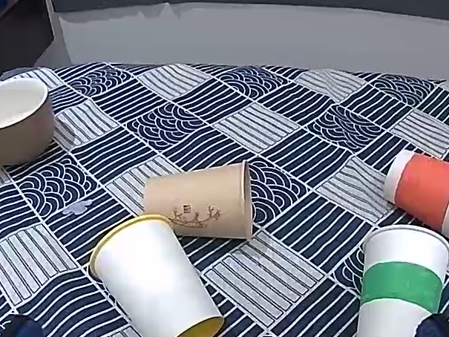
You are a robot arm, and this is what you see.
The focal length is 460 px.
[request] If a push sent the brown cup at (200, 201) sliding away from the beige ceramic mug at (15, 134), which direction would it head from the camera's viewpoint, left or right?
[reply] right
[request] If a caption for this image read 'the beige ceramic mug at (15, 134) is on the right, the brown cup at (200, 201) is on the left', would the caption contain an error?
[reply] yes
